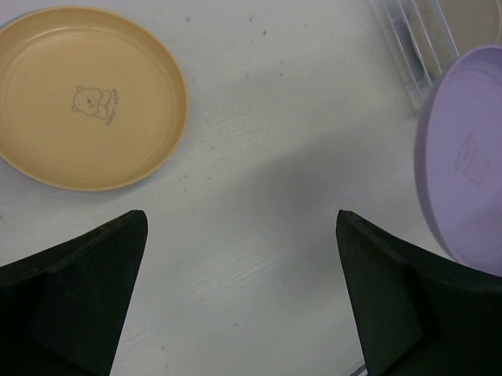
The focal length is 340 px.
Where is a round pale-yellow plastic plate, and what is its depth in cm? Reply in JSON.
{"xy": [80, 94], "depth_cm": 36.2}
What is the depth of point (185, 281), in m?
0.414
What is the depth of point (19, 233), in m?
0.360
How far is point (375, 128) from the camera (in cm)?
52.6
